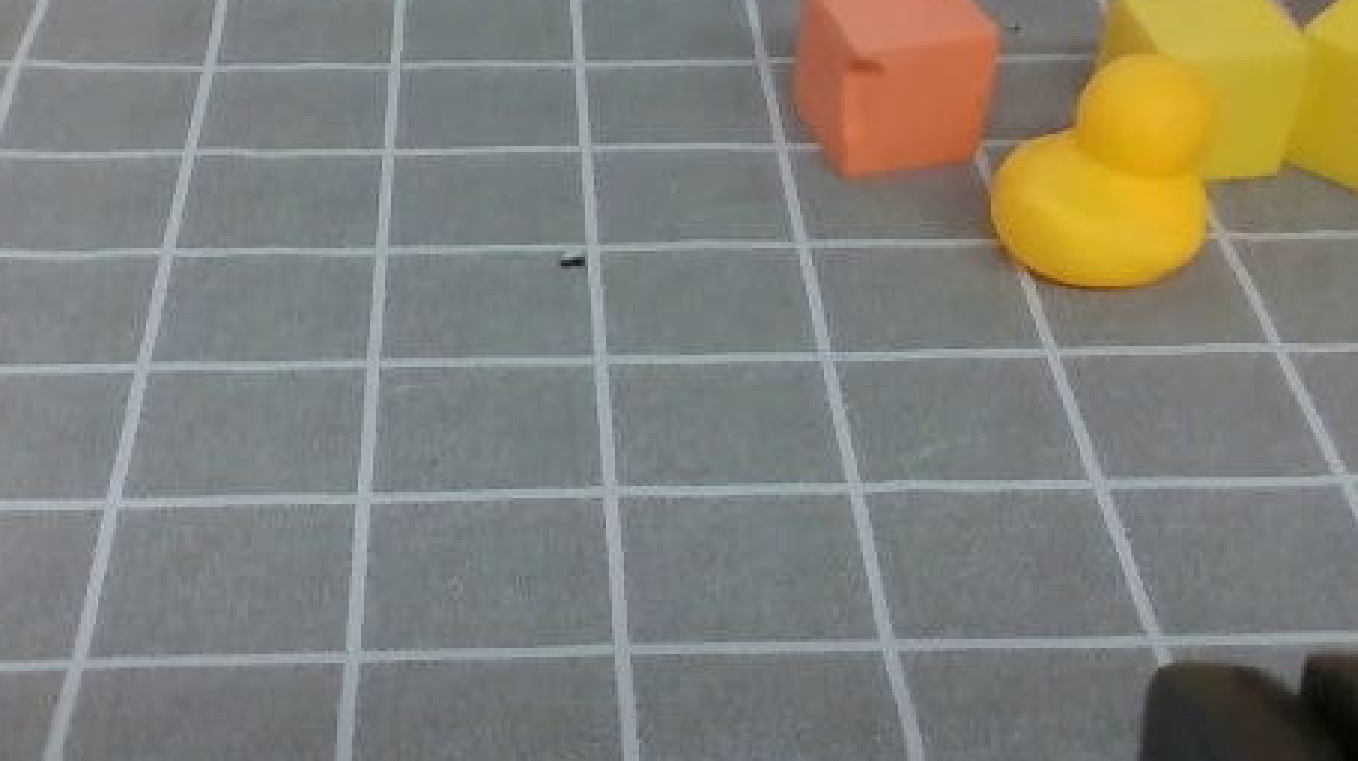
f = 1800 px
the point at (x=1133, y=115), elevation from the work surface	4.0cm
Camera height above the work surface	26.6cm
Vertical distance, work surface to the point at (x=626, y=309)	0.0cm
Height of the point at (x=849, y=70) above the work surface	3.2cm
